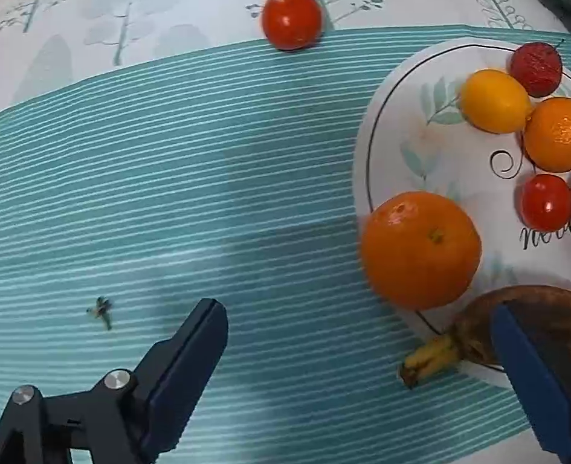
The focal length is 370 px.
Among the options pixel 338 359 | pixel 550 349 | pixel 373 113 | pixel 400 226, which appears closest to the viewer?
pixel 550 349

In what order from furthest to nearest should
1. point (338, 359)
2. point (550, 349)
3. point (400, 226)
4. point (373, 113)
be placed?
point (373, 113), point (338, 359), point (400, 226), point (550, 349)

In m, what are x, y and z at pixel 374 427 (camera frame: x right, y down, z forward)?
(0.034, 0.083, 0.138)

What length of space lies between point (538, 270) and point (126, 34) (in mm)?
272

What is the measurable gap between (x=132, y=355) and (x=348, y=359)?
0.095 meters

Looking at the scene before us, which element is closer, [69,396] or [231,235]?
[69,396]

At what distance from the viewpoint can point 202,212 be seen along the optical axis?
16.5cm

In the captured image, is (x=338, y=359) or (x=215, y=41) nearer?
(x=338, y=359)

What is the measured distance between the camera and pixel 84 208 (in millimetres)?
169

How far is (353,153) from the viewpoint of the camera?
169mm

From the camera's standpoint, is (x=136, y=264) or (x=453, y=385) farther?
(x=136, y=264)

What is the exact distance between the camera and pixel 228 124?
176 millimetres

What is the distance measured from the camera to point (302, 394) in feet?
0.472

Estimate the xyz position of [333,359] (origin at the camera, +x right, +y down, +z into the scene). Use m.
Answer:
(0.018, 0.053, 0.147)

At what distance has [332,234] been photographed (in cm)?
15.9

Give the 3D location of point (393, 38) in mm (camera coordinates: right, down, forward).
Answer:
(58, -111, 186)

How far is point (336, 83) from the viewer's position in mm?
179

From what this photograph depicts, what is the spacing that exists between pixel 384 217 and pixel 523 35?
18.4 cm

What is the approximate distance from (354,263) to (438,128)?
3.23 inches

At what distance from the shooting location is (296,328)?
15.1 centimetres

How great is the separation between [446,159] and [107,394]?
0.553ft

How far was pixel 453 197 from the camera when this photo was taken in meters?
0.161

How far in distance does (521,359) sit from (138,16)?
0.266 meters
